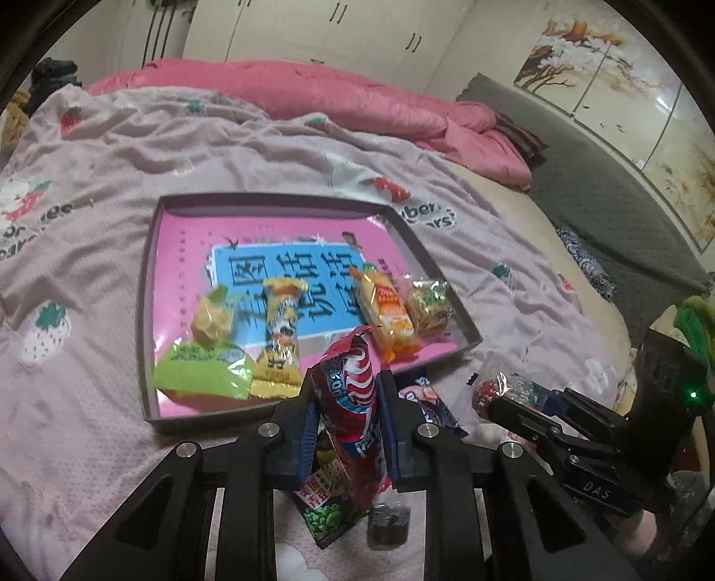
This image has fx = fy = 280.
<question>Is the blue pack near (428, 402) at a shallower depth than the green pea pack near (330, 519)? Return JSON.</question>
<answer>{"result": false}</answer>
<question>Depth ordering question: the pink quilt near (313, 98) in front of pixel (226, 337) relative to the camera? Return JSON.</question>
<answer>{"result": false}</answer>
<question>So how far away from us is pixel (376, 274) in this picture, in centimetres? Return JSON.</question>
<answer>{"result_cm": 27.0}</answer>
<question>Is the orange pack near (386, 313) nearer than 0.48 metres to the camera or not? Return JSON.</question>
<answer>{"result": true}</answer>
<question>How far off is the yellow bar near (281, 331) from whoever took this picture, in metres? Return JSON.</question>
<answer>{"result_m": 0.179}</answer>
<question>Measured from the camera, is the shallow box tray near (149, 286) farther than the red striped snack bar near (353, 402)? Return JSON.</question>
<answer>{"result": true}</answer>
